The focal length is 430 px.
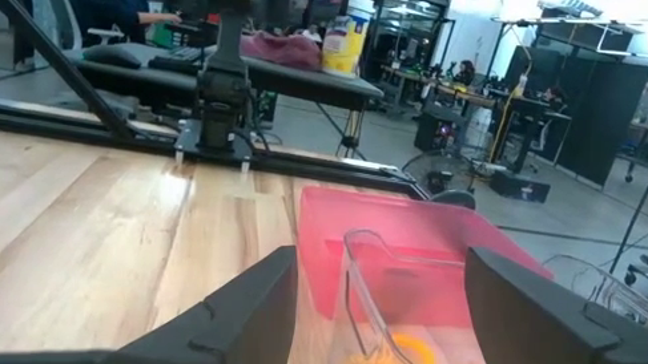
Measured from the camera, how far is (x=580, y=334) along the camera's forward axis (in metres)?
0.062

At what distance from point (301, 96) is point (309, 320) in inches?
29.43

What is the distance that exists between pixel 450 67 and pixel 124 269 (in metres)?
5.378

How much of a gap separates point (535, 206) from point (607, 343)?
4.462 metres

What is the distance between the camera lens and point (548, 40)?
511.5 centimetres

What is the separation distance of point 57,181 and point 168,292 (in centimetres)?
26.6

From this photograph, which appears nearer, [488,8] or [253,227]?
[253,227]

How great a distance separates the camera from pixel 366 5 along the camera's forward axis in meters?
1.120

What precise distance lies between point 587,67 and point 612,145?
996 millimetres

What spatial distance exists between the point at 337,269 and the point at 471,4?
18.966ft

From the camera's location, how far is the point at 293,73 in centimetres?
103.6

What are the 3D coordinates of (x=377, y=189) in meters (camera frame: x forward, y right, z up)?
(0.797, 0.100, -0.014)

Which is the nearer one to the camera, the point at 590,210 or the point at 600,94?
the point at 590,210

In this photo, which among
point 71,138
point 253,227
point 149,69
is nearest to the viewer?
point 253,227

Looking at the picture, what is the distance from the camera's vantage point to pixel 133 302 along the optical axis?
36.5 cm

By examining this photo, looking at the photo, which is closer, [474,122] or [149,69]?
[149,69]

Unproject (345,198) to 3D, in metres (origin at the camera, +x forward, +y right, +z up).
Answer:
(0.545, 0.028, -0.021)

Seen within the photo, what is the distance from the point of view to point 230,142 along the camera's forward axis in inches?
29.52

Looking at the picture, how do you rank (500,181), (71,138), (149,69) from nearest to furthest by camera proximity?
(71,138) → (149,69) → (500,181)

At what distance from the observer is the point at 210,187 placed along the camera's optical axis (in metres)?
0.631

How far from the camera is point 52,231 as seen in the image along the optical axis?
1.436 feet

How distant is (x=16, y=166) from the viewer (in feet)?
1.831

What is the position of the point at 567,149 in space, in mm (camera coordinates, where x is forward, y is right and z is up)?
(5108, 2981, 398)
